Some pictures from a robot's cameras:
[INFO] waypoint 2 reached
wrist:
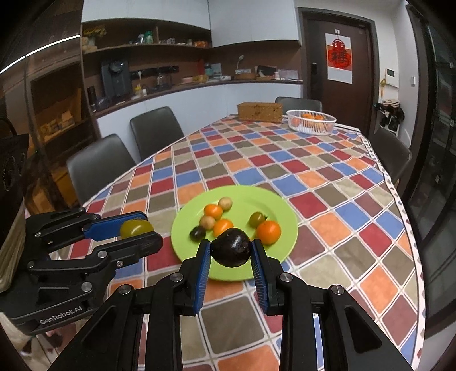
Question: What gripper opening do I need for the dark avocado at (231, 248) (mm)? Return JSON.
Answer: {"result_mm": 29}

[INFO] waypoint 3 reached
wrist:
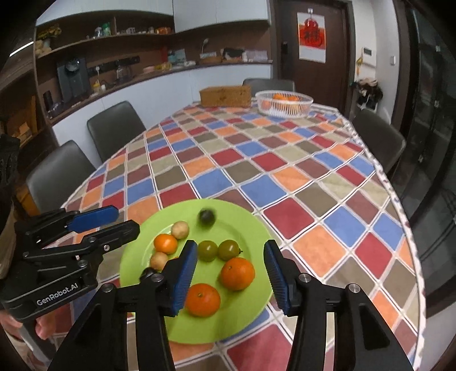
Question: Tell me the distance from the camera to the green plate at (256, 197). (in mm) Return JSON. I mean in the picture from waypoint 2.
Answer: {"result_mm": 359}

